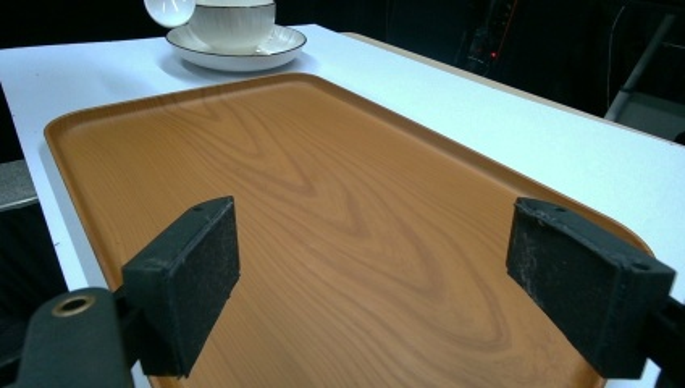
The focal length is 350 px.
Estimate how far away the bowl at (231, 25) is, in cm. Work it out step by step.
Actual size ≈ 10.4 cm
Edge pixels: (188, 27), (273, 27)
Apparent size = 273 − 188 = 85 px
Depth = focal length × actual size / apparent size = 350 × 10.4 / 85 = 42.8 cm
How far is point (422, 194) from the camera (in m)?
0.258
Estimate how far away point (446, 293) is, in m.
0.186
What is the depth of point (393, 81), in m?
0.462
